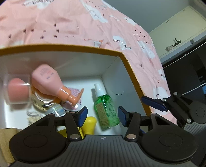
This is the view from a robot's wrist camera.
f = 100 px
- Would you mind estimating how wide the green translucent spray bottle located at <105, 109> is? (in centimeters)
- Looks like 4.9 centimeters.
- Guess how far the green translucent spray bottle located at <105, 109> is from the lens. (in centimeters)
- I'd estimate 21.7 centimeters.
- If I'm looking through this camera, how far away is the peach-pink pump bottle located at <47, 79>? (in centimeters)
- 14.6 centimeters or so.
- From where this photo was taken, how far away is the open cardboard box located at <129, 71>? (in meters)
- Its depth is about 0.219 meters.
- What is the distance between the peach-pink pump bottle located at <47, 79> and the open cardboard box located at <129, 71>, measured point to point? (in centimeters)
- Just about 17.6 centimeters.
